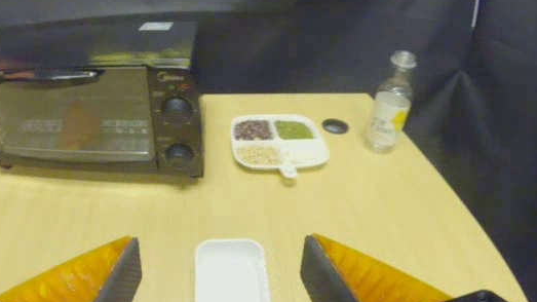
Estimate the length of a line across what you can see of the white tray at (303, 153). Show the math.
True size ≈ 16.0 cm
Edge pixels: (231, 145), (327, 145)
Size in pixels = 327 − 231 = 96 px
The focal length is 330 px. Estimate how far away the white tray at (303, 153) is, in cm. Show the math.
Depth = focal length × true size ÷ size in pixels = 330 × 16.0 ÷ 96 = 55.0 cm
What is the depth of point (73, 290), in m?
0.09
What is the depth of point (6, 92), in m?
0.38
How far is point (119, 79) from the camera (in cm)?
37.2
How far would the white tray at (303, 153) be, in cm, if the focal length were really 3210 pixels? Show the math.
Depth = focal length × true size ÷ size in pixels = 3210 × 16.0 ÷ 96 = 535.0 cm
